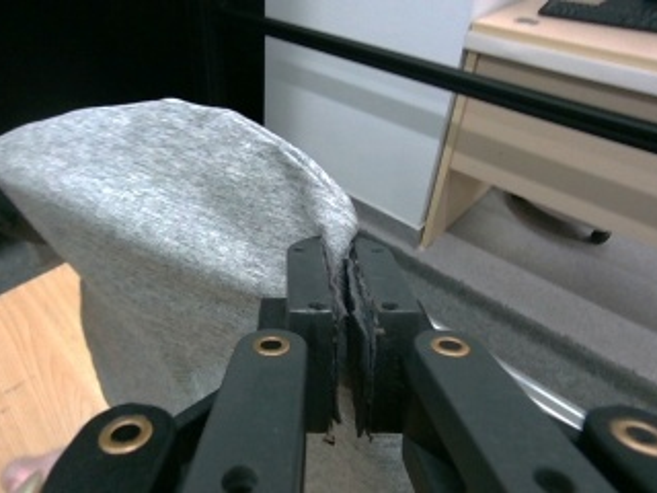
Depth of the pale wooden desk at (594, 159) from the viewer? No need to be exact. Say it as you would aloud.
Forty-four inches.

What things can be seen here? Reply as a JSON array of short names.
["gripper", "cloth", "desk", "keyboard", "black bar", "wooden surface", "carpet", "wall or panel"]

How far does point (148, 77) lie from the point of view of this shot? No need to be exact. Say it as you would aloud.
Fifty-five inches.

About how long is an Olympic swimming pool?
50 metres

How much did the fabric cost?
Can't tell from the photo.

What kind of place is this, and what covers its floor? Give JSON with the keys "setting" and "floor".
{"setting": "indoor office or lab", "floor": "grey carpet"}

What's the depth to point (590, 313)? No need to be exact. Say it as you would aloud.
Fifty-four inches.

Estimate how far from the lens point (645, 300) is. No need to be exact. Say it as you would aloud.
Fifty-six inches.

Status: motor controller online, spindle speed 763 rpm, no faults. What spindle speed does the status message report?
763 rpm

